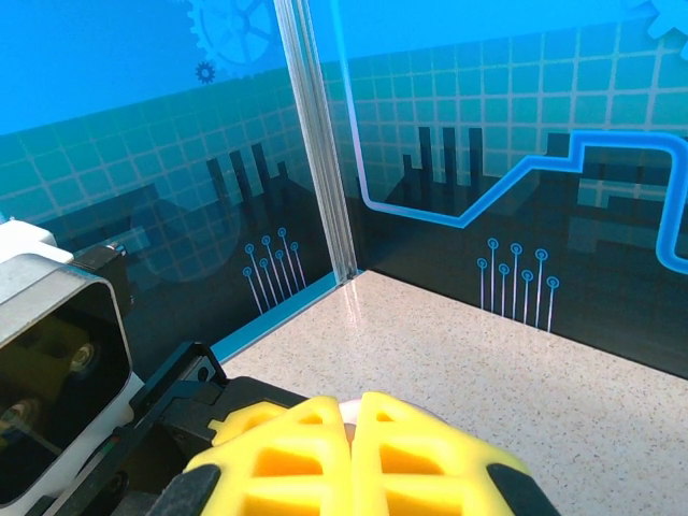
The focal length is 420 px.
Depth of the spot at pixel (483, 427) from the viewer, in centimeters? roughly 50.0 centimeters
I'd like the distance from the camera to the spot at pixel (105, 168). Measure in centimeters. roughly 57.9 centimeters
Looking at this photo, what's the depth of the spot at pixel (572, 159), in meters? roughly 0.500 meters
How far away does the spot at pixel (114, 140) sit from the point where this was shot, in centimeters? roughly 57.8 centimeters
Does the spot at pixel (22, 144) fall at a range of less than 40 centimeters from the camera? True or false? false
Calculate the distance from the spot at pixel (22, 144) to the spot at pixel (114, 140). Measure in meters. roughly 0.105 meters
